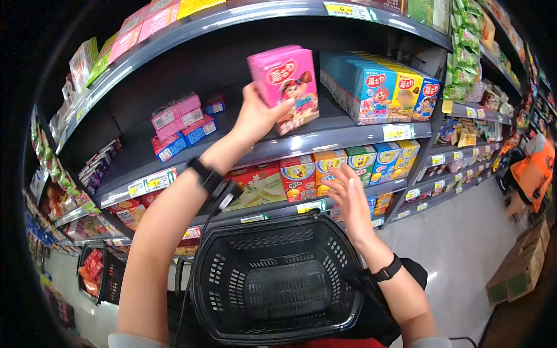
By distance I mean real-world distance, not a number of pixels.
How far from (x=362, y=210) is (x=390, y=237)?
75.9 centimetres

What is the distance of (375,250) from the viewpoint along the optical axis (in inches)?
9.77

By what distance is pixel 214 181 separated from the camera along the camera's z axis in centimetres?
23.8

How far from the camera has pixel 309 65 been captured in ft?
0.76

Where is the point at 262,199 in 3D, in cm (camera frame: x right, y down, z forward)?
(-10.2, 4.0, 55.3)

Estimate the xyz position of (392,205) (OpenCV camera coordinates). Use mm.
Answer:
(459, 88, 754)

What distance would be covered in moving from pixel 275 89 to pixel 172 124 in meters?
0.31

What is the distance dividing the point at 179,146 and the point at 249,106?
0.810ft

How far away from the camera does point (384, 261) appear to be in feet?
0.81

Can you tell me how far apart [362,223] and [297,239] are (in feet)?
1.28

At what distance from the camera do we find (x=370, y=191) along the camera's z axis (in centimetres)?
70.7

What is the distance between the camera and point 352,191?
25.5cm

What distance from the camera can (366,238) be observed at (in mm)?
250

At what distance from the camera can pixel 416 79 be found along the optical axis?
11.11 inches

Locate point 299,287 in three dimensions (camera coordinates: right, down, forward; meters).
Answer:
(0.018, 0.446, 0.703)

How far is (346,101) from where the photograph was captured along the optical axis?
1.292ft
